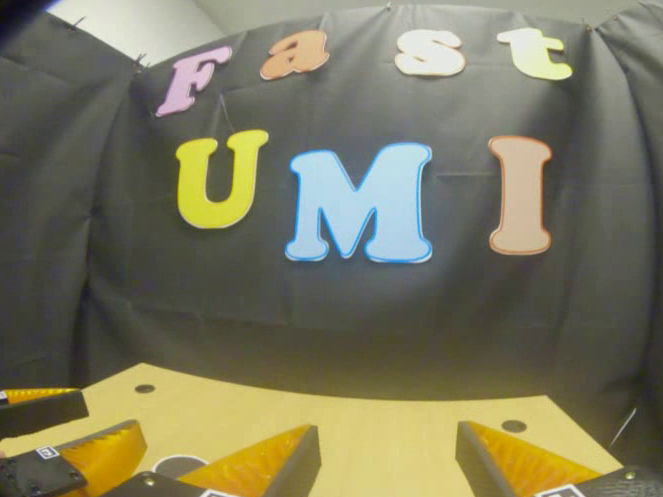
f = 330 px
- the depth at point column 413, row 63?
A. 136.9 cm B. 72.9 cm
- B
- What's the straight distance from point column 413, row 63 over to point column 488, row 316?
A. 231.6 cm B. 111.4 cm C. 77.2 cm D. 160.6 cm
- C
- Point column 644, row 269 — depth?
A. 46.8 cm B. 4.8 cm C. 10.2 cm D. 21.8 cm
- A
